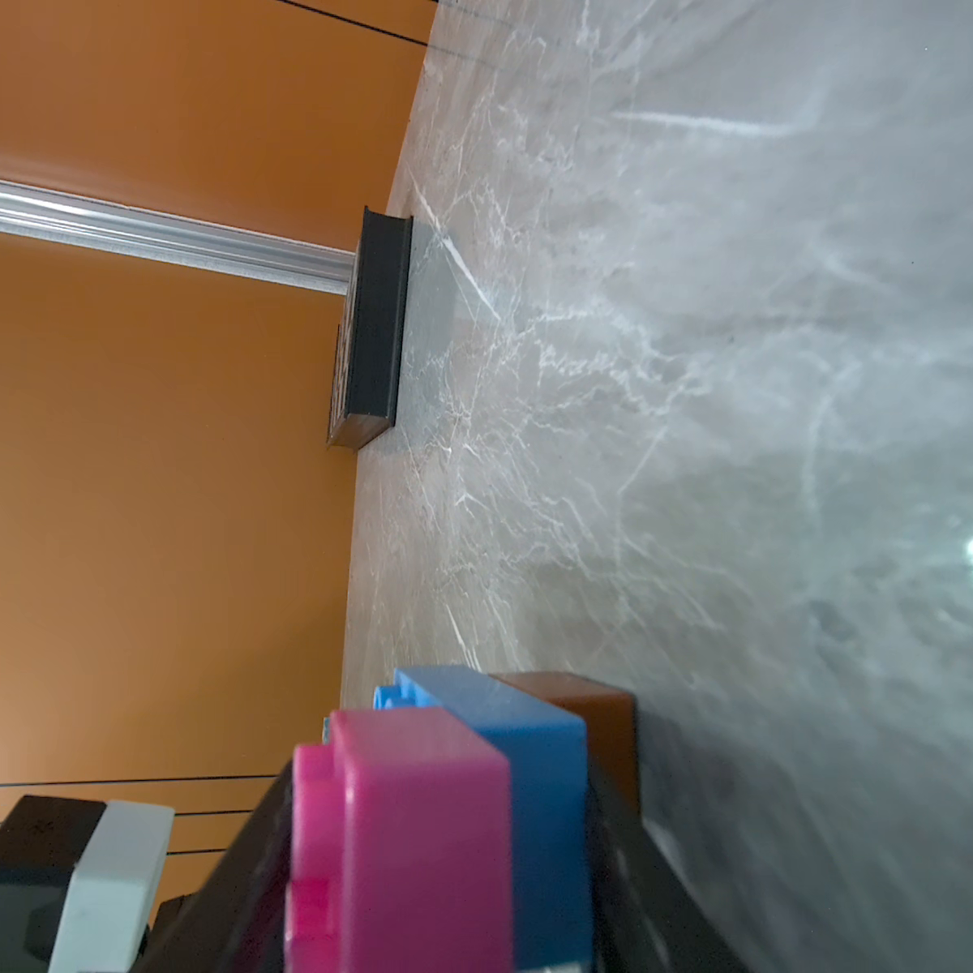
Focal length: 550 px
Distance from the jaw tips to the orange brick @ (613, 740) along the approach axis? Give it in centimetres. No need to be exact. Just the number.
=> 1
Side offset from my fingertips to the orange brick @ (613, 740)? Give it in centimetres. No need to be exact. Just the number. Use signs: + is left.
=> -3
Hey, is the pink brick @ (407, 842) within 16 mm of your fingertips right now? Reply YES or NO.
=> NO
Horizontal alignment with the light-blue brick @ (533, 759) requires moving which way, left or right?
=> right
